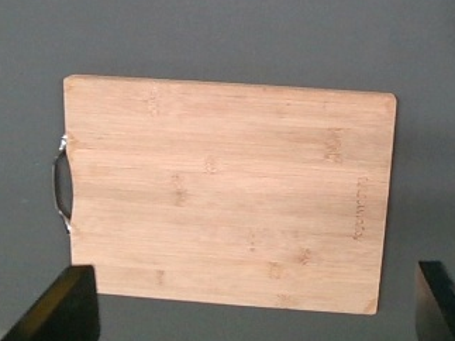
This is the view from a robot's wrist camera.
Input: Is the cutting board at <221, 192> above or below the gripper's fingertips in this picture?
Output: above
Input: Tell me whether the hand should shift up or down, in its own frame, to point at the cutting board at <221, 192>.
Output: down
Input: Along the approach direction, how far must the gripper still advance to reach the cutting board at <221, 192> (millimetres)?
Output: 390 millimetres
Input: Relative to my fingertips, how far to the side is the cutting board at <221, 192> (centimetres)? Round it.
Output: left: 6 centimetres
